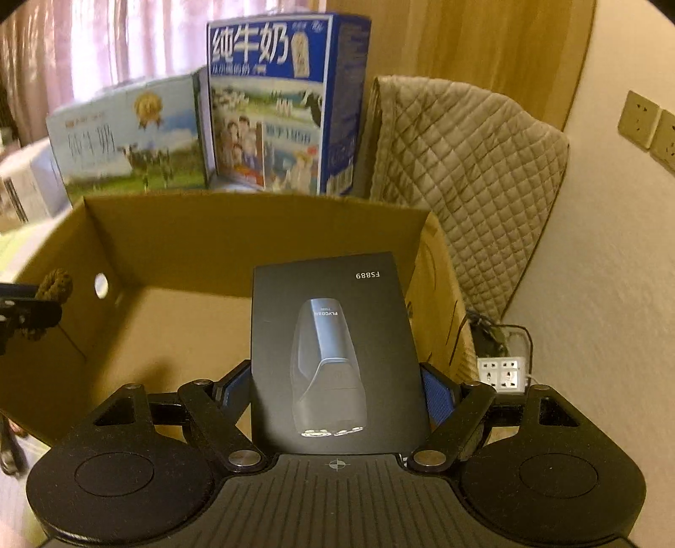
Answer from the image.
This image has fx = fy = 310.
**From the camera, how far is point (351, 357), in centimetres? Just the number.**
12.2

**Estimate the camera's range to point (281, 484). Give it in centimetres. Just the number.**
5.0

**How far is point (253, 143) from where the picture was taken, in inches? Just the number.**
16.3

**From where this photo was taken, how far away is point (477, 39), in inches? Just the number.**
14.1

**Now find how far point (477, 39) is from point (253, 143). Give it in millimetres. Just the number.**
413

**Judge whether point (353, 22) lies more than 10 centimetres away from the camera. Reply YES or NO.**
YES.

